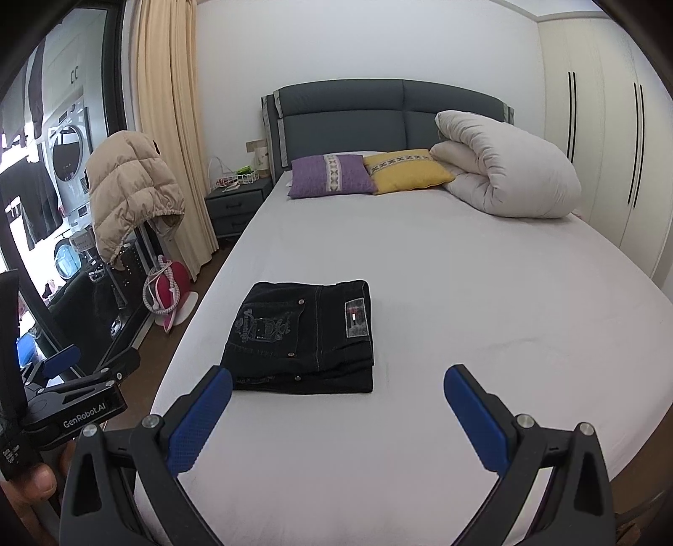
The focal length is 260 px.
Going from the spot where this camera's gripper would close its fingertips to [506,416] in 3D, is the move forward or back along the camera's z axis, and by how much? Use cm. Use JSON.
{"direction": "back", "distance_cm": 5.8}

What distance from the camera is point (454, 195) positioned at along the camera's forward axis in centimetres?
115.9

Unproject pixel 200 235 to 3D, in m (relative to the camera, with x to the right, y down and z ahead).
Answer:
(-1.000, -0.413, 1.683)

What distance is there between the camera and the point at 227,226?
6.073ft

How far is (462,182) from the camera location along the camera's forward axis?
109.4cm

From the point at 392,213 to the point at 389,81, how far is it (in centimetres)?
142.8

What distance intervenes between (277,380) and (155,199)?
1.209 meters

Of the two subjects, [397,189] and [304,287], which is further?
[397,189]

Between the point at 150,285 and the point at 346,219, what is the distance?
1.119 meters

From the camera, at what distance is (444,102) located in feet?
5.118

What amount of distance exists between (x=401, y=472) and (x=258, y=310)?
0.372 m

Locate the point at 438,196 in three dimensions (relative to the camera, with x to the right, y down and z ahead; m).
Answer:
(0.499, -0.471, 1.152)

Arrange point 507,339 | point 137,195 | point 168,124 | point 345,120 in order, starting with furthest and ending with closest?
1. point 345,120
2. point 168,124
3. point 137,195
4. point 507,339

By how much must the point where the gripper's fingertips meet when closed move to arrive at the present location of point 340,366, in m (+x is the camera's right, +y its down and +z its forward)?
(0.004, 0.077, 0.255)

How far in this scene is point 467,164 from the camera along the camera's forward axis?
104.8cm

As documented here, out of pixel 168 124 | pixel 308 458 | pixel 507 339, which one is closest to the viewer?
pixel 308 458

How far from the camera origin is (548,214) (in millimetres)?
899

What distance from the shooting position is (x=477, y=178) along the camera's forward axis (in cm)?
100.2

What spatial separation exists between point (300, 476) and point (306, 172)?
4.170 feet

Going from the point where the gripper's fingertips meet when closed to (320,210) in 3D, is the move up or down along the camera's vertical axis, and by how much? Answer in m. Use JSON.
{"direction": "up", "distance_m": 0.375}

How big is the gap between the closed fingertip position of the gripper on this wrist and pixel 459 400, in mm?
62

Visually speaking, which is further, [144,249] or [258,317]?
[144,249]

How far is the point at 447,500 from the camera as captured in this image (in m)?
0.228

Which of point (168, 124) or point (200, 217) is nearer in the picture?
point (168, 124)

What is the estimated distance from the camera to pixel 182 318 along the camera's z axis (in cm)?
135.4

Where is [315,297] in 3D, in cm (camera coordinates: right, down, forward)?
(-4.3, 1.0, 50.3)

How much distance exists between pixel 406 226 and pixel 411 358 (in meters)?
0.565
